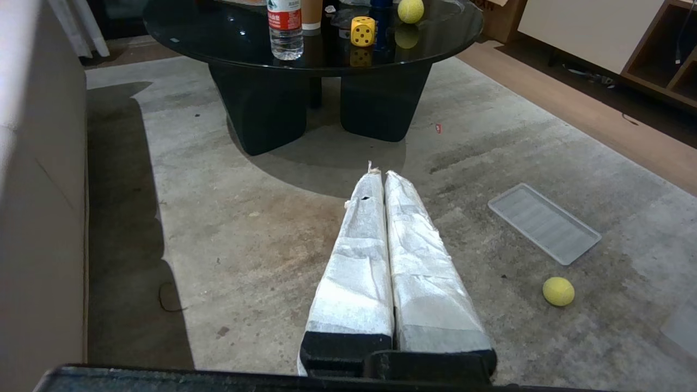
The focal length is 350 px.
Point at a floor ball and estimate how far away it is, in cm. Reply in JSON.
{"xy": [557, 290], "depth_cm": 79.7}
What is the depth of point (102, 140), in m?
1.21
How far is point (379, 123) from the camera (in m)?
1.23
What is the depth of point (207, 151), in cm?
119.4
